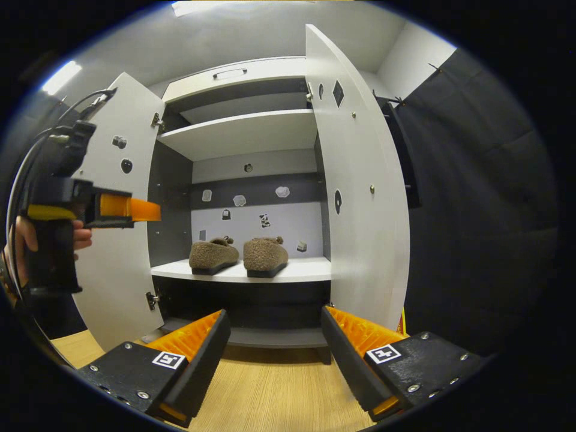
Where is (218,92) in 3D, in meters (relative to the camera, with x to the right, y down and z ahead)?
(-0.204, -0.441, 0.447)

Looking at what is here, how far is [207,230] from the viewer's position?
0.710 meters

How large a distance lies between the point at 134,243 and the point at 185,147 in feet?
1.281

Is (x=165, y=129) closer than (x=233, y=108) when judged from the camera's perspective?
Yes

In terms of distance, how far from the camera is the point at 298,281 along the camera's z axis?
391 mm

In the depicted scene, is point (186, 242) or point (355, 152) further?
point (186, 242)

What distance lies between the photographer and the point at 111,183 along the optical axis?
270 mm

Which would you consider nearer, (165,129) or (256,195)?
(165,129)

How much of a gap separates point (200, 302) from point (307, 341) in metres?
0.429

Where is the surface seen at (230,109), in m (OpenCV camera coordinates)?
(-0.197, -0.439, 0.564)

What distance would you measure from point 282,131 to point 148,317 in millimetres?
743

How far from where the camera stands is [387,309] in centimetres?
13.2

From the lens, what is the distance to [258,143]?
622 mm

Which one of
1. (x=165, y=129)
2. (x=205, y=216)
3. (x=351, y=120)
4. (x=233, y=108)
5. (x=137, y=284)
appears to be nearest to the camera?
(x=351, y=120)

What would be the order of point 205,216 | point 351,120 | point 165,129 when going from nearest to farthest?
1. point 351,120
2. point 165,129
3. point 205,216

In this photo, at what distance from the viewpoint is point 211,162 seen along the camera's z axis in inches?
28.18

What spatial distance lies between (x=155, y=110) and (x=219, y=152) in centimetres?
31.5

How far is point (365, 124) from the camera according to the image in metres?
0.161

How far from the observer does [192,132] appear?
1.470 feet

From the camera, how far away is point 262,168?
0.720 metres

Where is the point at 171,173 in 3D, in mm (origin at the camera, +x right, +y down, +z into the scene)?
(-386, -168, 541)

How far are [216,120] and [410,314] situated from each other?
1170 mm

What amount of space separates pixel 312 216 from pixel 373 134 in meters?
0.576
